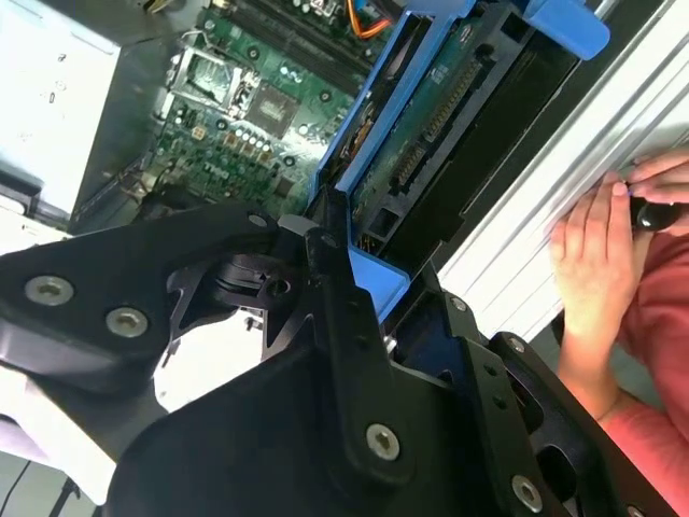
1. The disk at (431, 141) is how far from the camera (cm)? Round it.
12
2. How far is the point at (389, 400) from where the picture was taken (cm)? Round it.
7
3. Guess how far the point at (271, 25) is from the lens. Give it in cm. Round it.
37
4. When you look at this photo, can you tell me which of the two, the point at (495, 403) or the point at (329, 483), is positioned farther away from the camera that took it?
point at (495, 403)
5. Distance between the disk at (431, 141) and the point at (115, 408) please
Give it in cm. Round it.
9
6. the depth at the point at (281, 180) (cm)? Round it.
45
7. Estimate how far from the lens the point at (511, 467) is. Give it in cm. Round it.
7
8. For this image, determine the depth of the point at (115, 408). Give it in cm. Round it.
6
